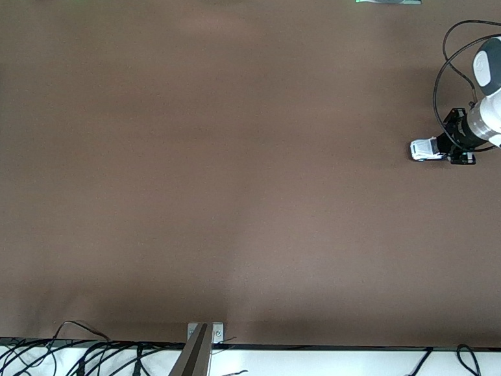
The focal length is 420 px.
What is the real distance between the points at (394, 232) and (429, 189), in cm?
14.8
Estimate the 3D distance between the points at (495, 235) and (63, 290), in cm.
104.4
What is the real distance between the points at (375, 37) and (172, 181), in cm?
70.1
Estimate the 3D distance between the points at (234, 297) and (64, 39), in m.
0.831
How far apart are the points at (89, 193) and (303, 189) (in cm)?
53.8
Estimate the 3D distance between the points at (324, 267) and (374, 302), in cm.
13.3
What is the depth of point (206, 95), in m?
1.147
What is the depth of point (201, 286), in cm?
99.3
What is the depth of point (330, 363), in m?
0.949
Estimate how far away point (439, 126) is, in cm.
111.8
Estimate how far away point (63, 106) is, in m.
1.139
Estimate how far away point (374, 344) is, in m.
0.952
